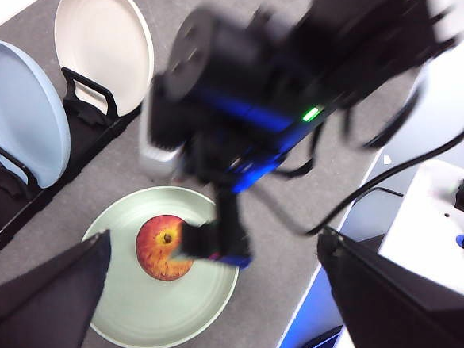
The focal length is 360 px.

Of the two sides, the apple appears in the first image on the left.
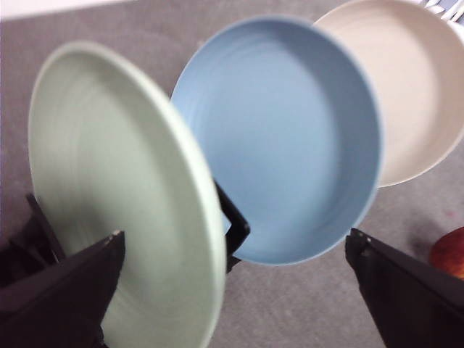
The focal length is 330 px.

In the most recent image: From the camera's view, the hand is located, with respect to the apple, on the left.
